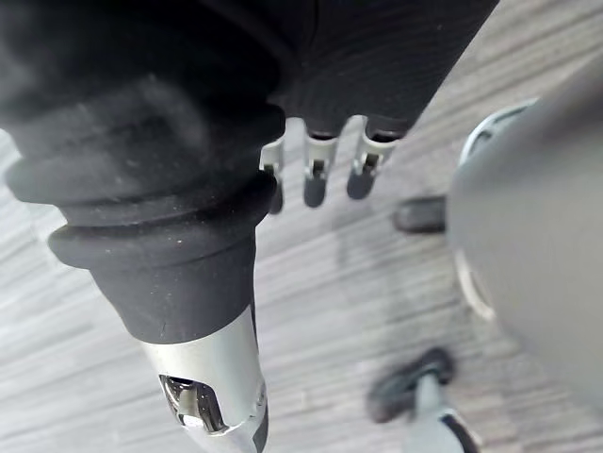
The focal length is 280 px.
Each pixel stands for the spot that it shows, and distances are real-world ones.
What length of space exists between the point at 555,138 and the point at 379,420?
0.566 m

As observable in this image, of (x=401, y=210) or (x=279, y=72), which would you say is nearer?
(x=279, y=72)

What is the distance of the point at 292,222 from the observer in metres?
0.550

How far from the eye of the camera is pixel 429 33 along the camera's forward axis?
2.64 inches

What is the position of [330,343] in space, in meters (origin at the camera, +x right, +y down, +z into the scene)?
(0.066, 0.208, 0.548)

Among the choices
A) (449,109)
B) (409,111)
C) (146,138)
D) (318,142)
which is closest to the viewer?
(146,138)

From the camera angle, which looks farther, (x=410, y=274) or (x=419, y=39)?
(x=410, y=274)

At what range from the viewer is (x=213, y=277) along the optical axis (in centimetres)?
6.3

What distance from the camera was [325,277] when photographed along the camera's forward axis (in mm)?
542

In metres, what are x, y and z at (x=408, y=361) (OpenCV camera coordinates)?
(0.205, 0.230, 0.521)

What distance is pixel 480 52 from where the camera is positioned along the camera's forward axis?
45.2 cm

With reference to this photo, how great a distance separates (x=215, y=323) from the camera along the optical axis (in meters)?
0.069

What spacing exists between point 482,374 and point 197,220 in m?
0.606

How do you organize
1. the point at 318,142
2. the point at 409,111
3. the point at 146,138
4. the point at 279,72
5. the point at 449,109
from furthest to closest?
the point at 449,109 > the point at 318,142 > the point at 409,111 > the point at 279,72 > the point at 146,138

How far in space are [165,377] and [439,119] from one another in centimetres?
53.5

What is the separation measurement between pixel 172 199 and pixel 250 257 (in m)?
0.024

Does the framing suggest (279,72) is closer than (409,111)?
Yes

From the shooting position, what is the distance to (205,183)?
5.4 centimetres

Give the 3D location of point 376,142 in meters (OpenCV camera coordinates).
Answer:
(0.038, -0.044, 0.136)

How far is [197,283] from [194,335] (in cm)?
1.5

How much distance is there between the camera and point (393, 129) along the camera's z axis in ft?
0.367

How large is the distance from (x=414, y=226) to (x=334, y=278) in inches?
6.67

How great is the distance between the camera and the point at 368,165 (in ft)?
0.569
